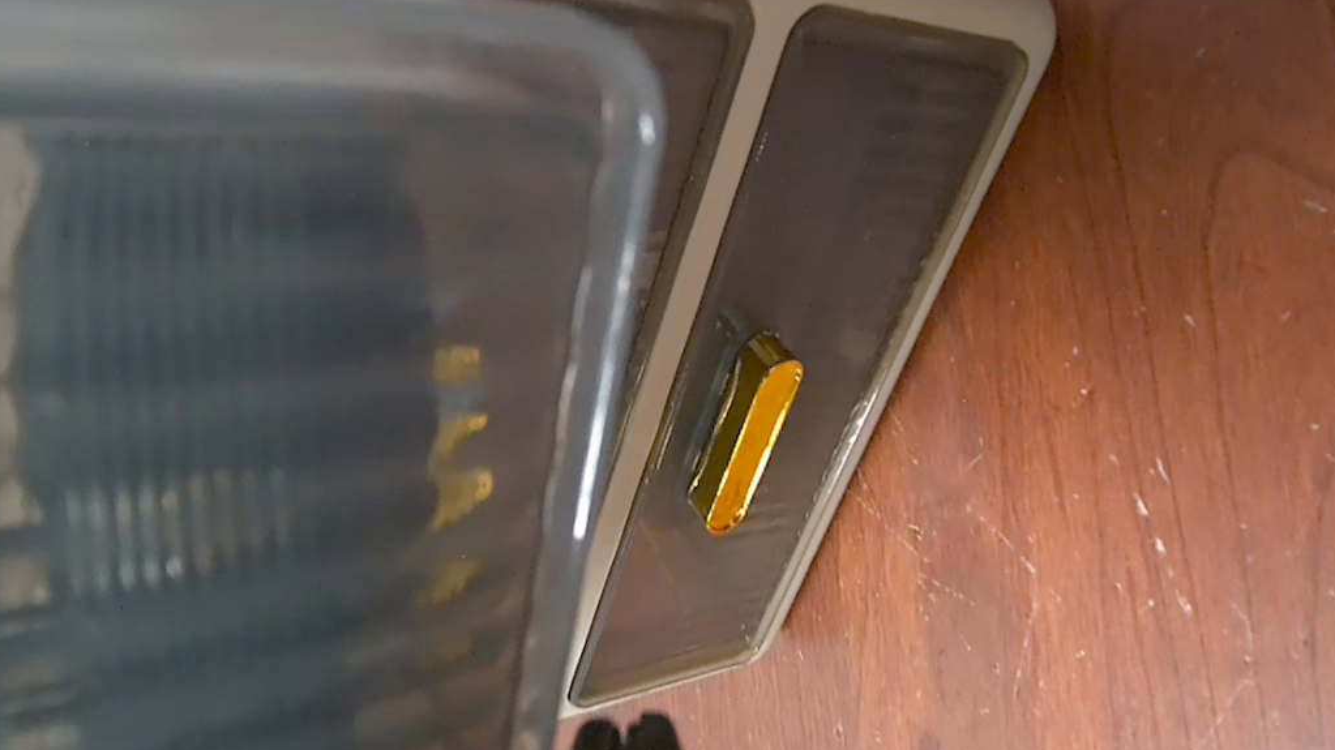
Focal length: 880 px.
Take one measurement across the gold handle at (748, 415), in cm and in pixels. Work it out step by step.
Actual span ≈ 4.7 cm
Edge pixels: (703, 522), (780, 342)
Span in pixels = √((780 - 703)² + (522 - 342)²) = 196 px
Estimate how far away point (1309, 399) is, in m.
0.155
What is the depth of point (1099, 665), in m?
0.189
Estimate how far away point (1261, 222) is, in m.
0.161
